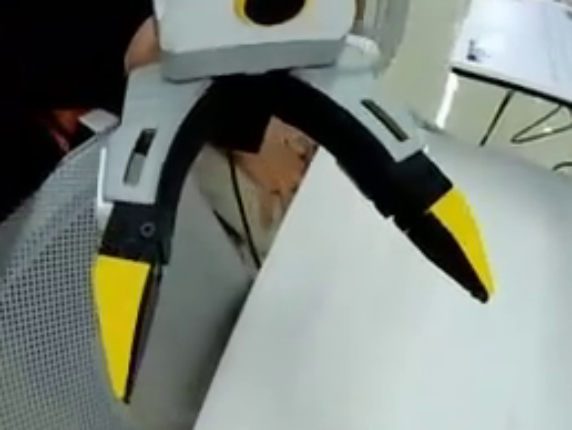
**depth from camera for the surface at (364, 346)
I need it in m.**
0.348 m

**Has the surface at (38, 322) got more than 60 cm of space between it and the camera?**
nope

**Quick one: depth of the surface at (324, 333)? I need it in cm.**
35.7 cm

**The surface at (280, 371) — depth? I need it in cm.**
33.4 cm

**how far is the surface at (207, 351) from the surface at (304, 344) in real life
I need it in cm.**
7.8 cm

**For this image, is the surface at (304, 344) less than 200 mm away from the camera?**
nope

